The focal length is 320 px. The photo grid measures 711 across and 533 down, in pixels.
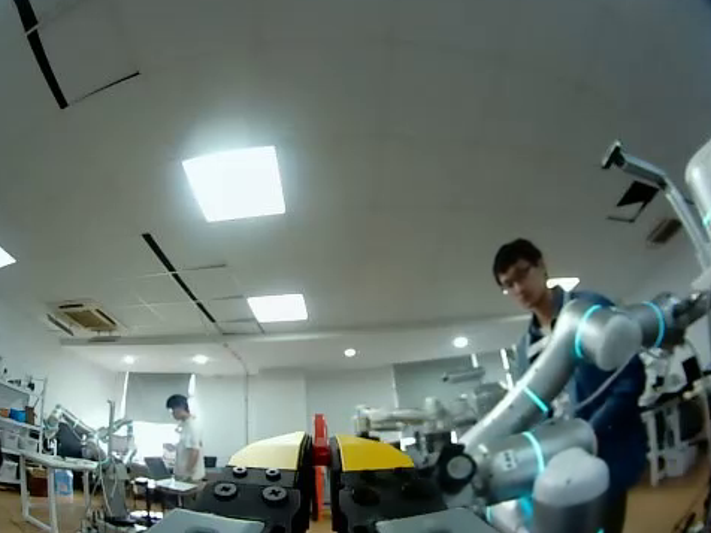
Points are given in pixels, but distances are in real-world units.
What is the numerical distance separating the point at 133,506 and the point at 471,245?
16.762 feet

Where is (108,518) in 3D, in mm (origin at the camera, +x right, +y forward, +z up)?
(-1899, 1266, -1935)

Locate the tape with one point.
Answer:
[318,453]

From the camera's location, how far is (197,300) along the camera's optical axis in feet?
10.047

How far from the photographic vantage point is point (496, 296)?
12.374ft

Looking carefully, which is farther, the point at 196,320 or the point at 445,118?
the point at 196,320

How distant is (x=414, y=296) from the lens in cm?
350.2

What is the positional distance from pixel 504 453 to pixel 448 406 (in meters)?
2.070

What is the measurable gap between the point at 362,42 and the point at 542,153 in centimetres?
141.9

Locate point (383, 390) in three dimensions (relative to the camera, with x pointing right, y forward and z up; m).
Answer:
(0.479, 4.877, -2.009)

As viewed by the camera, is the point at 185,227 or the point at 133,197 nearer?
the point at 133,197

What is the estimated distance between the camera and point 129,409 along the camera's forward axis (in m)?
4.416

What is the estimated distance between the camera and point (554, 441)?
0.335m

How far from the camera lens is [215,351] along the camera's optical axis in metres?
4.150

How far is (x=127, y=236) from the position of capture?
206.3cm

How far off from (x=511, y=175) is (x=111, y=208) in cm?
289.6

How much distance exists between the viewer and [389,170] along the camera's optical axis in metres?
1.970
